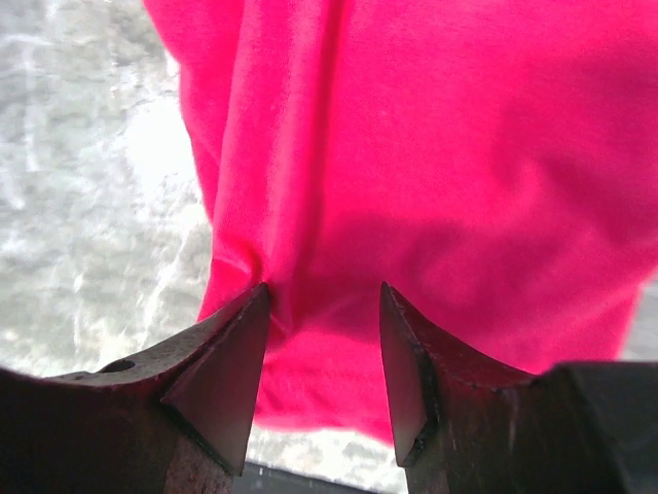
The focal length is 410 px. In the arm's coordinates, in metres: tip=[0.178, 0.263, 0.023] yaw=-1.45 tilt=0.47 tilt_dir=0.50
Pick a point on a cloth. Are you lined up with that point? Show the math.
Cloth: pixel (453, 151)
Spot straight below the gripper: (323, 292)
Offset right in the picture ≈ 0.042 m
Offset up in the picture ≈ 0.052 m
Picture right, in the arm's axes = (cos(yaw), sin(yaw)) = (cos(-1.45), sin(-1.45)) = (0.121, -0.993)
Picture up, in the arm's axes = (-sin(yaw), cos(yaw)) = (0.993, 0.121)
Move = offset right × picture right + offset up × picture up = 0.042 × (0.121, -0.993) + 0.052 × (0.993, 0.121) = (0.057, -0.035) m
Goal = tip + move = (0.178, 0.263) + (0.057, -0.035) = (0.235, 0.228) m
Length of the move = √(0.057² + (-0.035)²) = 0.067 m
Lined up (within 0.02 m)? 0.067 ≥ 0.02, so no
